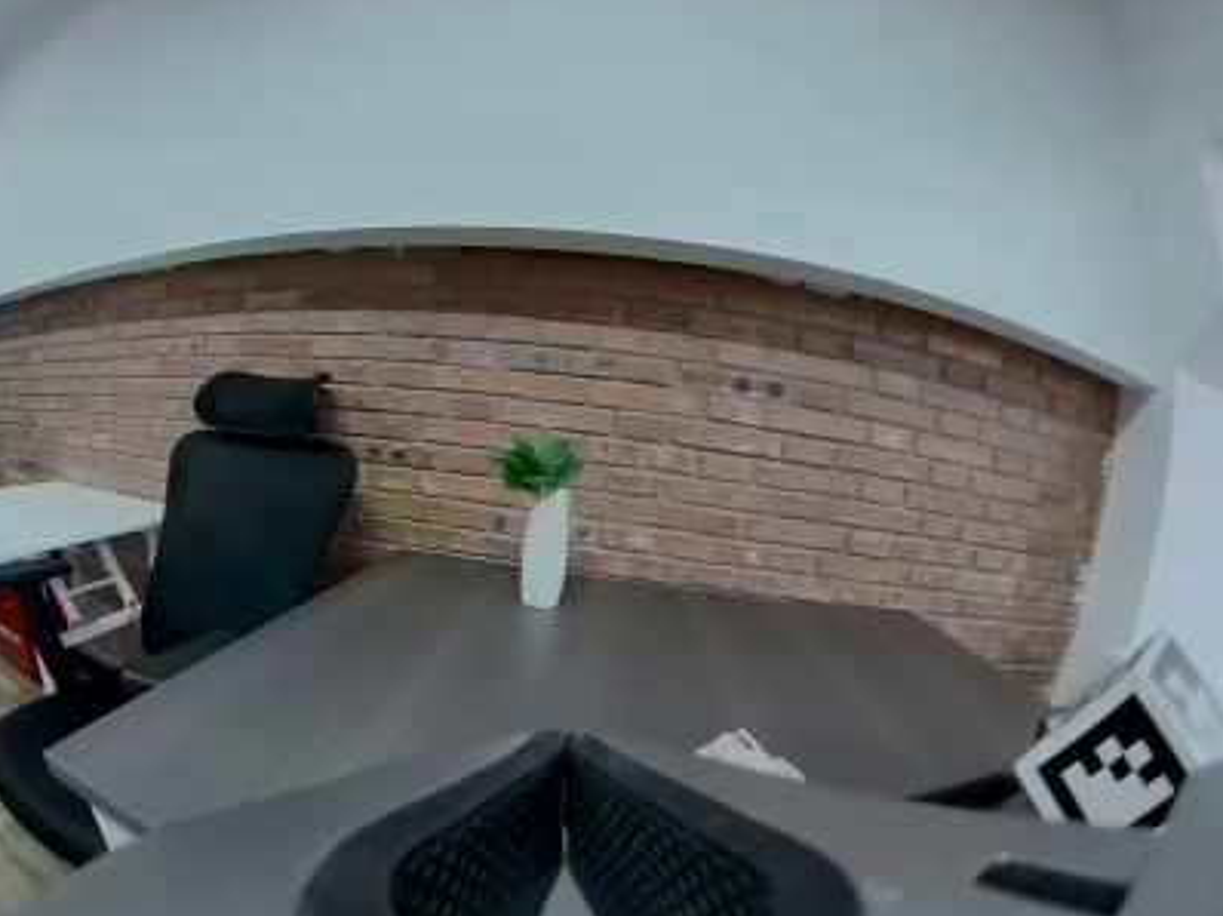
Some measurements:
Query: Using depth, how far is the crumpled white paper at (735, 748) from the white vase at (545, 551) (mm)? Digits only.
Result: 467
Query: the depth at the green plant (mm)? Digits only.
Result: 727
